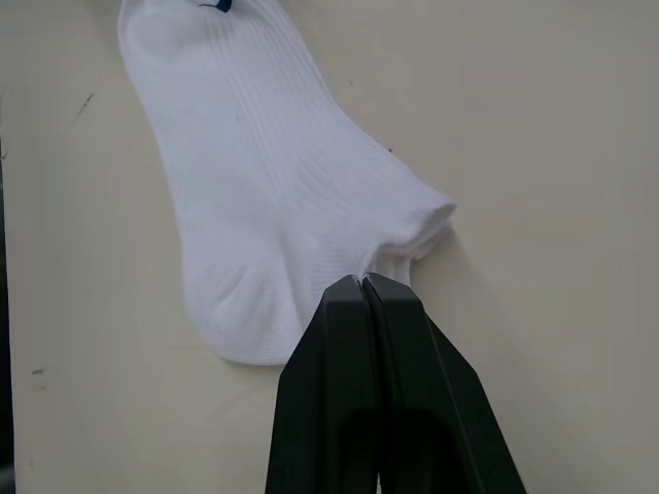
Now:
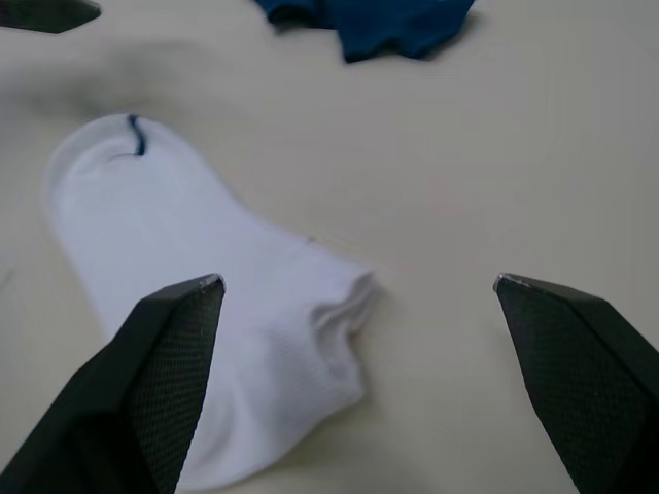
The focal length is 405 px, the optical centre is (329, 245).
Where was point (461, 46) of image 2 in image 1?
out of view
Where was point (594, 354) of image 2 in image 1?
on the gripper
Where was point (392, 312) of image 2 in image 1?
[459, 253]
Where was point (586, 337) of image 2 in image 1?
on the gripper
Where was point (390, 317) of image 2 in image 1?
[456, 258]
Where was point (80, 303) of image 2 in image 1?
[148, 155]
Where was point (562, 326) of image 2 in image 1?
on the gripper
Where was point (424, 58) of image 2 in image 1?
out of view
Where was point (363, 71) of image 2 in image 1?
out of view
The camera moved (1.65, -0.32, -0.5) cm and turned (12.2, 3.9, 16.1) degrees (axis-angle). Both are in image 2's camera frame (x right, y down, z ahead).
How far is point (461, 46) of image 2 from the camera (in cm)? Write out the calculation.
Same point in image 1: out of view, so can't triangulate
Depth by eye ≈ 24.9 cm
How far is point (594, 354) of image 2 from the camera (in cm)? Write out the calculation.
Same point in image 1: it moves with the camera, so can't triangulate
Depth by eye ≈ 6.6 cm
